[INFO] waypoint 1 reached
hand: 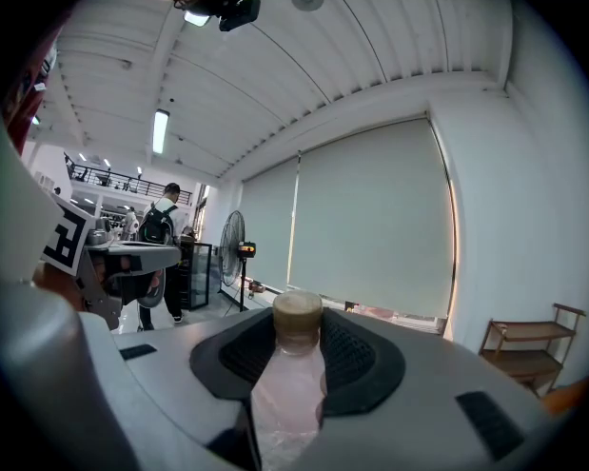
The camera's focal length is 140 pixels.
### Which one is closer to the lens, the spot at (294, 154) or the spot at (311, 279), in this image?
the spot at (311, 279)

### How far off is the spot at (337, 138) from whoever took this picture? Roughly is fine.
1.7 metres

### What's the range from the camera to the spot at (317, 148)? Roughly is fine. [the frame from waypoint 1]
1.9 metres

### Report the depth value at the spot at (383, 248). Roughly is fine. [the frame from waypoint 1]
1.2 metres

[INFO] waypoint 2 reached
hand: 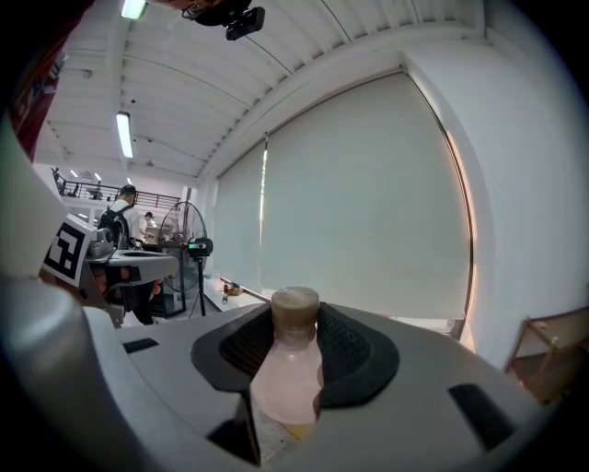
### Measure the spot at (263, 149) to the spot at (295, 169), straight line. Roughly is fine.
0.8 metres

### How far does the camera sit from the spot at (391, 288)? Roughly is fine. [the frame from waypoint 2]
0.7 metres

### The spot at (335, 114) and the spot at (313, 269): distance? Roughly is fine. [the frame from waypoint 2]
1.4 metres

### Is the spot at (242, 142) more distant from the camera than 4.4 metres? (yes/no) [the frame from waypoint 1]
no

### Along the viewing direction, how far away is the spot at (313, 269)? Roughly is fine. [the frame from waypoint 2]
1.1 metres

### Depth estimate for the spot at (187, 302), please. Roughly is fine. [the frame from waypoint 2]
2.0 metres

